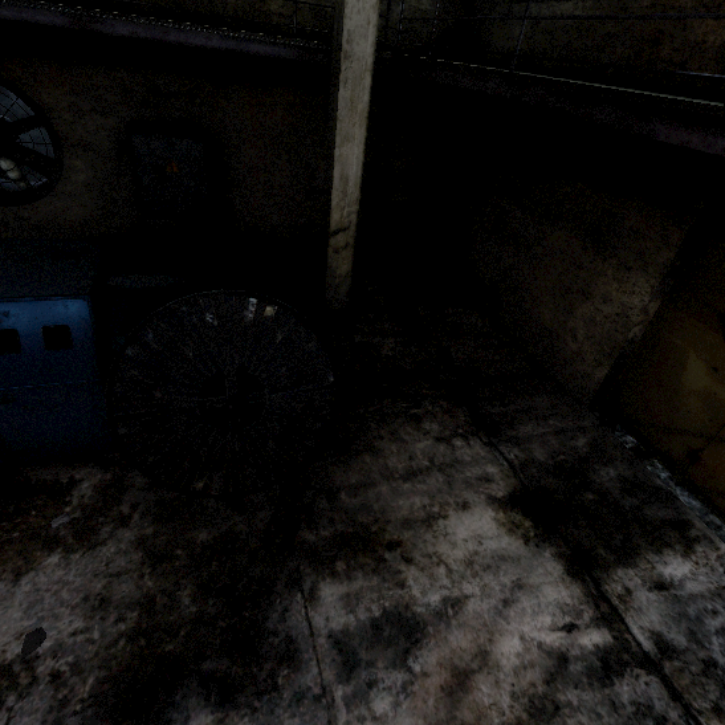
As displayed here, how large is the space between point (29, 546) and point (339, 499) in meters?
2.94

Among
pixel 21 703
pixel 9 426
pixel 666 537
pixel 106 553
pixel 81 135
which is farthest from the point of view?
pixel 81 135

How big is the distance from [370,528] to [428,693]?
4.87 feet

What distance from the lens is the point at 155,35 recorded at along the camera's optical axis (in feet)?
17.5

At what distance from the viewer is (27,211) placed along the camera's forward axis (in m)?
8.06

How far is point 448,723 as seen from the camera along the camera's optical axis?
3286mm

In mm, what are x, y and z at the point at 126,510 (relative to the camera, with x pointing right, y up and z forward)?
(-2400, -1516, 4380)

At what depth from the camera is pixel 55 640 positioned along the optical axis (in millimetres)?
3440

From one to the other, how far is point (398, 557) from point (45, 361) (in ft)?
13.0

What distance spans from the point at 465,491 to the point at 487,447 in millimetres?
844

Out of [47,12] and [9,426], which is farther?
[47,12]

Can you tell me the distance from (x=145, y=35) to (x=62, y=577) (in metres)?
6.18

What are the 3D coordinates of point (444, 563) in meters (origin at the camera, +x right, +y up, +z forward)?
(0.84, -2.03, 4.30)

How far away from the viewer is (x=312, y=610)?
3820 millimetres

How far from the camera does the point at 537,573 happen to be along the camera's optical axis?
4320 mm

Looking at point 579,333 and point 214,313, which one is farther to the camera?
point 579,333

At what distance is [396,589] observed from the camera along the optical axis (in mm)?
4045

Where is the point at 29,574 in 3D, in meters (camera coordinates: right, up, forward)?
(-2.93, -1.87, 3.81)

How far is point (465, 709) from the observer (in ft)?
11.0

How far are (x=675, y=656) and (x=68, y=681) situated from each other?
5.08 m

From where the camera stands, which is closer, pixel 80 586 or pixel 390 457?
pixel 80 586

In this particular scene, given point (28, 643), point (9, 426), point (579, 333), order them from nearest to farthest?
point (28, 643)
point (9, 426)
point (579, 333)

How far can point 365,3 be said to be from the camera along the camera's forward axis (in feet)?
17.3
